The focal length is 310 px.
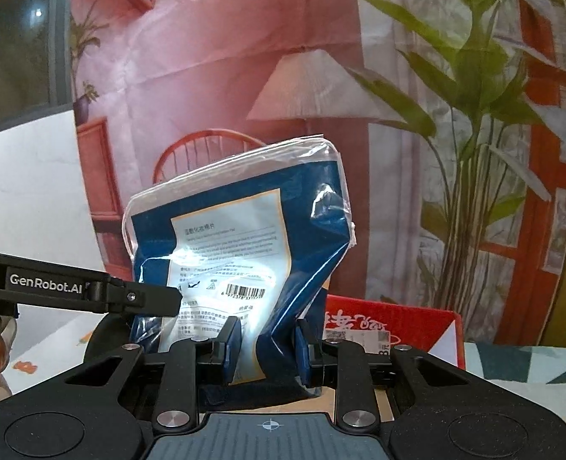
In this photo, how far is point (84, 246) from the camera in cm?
105.6

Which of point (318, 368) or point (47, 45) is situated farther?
point (47, 45)

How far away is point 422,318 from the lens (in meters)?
0.299

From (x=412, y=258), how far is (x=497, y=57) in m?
0.384

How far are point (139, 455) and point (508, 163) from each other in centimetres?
55.2

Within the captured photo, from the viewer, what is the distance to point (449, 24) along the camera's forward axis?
36.9cm

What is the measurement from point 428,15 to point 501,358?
1.765 feet

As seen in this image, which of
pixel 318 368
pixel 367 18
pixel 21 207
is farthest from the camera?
pixel 21 207

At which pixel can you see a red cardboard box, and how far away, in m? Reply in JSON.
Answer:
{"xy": [400, 333], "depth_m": 0.313}

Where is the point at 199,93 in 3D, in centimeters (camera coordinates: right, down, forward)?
(-16.8, -28.4, 59.3)

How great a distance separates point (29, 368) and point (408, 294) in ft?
2.315

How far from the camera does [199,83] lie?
1.921 ft

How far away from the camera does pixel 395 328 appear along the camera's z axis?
12.42 inches

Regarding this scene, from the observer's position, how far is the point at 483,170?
0.430 meters

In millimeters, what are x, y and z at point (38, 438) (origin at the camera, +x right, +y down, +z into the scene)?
(-46, 38, 36)

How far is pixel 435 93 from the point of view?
1.395 feet

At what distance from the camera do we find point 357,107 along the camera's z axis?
487 mm

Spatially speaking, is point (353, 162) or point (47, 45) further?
point (47, 45)
